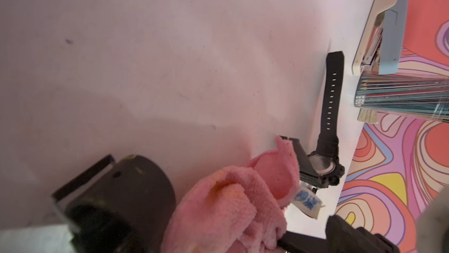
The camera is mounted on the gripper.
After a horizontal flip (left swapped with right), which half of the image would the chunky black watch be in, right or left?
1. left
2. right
1
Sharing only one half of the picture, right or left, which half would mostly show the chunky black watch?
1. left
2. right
2
